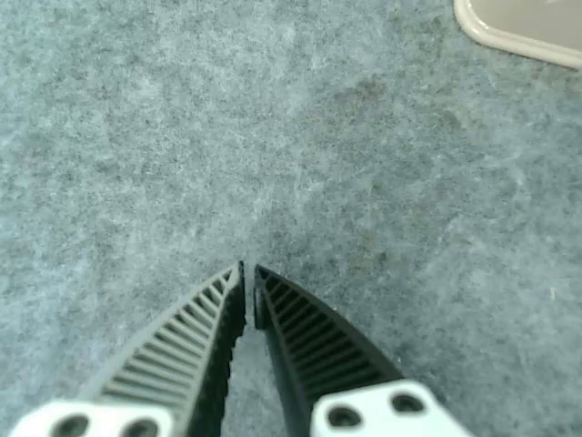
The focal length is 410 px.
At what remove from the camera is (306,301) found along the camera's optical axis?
114 mm

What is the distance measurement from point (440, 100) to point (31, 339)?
0.199m

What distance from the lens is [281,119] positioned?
182 millimetres

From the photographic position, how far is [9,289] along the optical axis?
168 millimetres

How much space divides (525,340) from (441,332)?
34mm

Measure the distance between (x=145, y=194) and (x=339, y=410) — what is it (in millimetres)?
132

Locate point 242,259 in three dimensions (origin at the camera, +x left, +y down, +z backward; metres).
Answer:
(0.020, 0.016, -0.170)

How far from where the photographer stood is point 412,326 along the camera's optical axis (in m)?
0.166

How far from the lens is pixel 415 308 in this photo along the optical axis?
0.547 ft

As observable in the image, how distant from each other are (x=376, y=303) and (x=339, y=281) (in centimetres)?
1.7

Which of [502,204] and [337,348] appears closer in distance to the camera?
[337,348]

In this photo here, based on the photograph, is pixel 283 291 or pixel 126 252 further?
pixel 126 252

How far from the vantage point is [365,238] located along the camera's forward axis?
0.172m

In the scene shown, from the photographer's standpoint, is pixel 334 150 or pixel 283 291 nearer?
pixel 283 291

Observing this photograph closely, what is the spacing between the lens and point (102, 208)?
0.175 meters

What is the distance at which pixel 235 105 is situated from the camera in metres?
0.184

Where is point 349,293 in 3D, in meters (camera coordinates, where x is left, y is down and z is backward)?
(-0.024, 0.029, -0.168)

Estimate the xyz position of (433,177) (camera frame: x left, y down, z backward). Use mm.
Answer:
(-61, -19, -177)

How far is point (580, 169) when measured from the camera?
17.8cm

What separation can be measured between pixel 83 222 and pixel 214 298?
0.295 feet

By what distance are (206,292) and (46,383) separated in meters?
0.095
